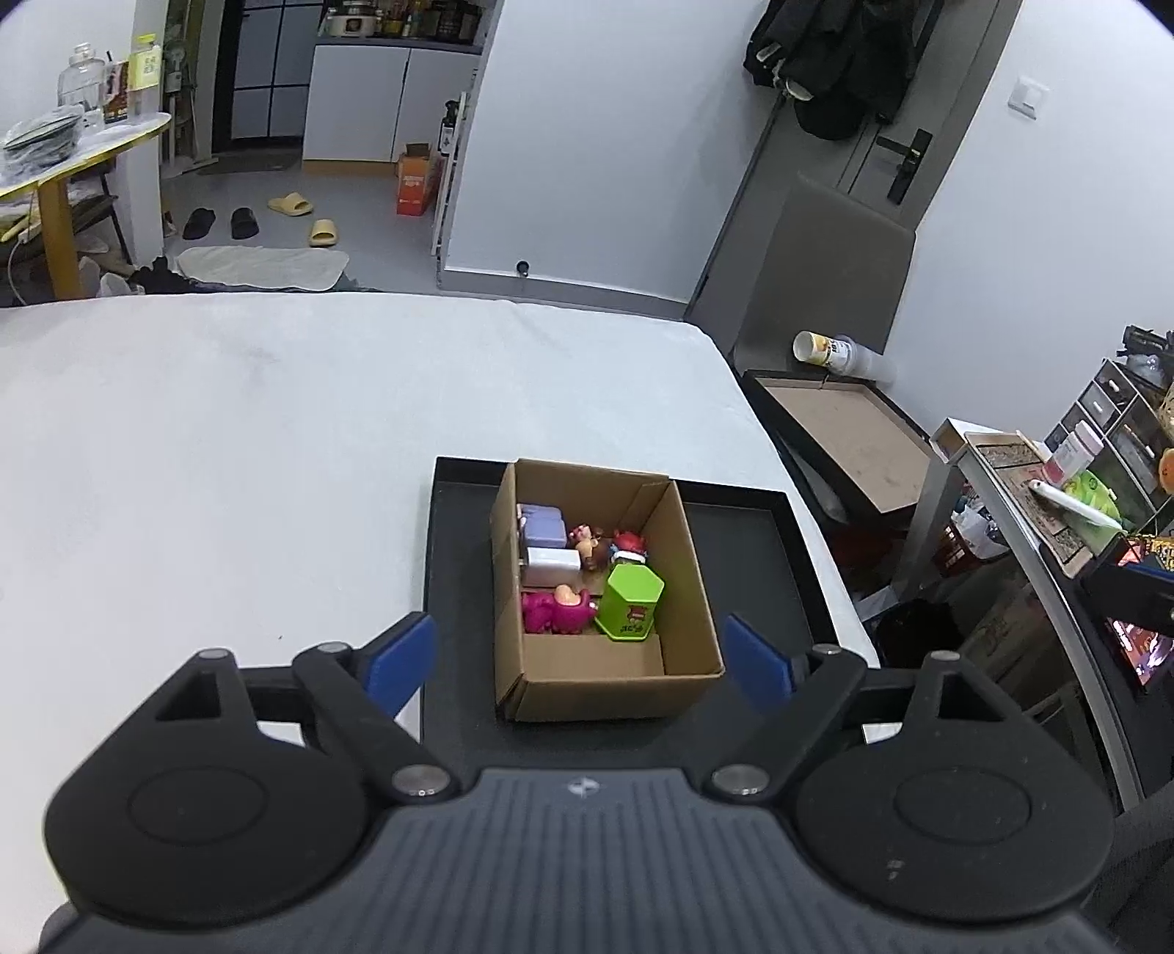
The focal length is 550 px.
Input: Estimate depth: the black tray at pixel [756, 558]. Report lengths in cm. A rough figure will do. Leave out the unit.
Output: 61
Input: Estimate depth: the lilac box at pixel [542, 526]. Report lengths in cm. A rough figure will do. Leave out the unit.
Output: 48
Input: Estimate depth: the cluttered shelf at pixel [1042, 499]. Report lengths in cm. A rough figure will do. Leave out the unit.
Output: 47
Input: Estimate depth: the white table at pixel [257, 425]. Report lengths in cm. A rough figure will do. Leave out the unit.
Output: 55
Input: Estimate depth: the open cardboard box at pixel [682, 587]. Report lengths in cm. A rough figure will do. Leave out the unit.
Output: 46
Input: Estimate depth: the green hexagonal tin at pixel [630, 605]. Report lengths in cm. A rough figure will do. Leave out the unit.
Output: 45
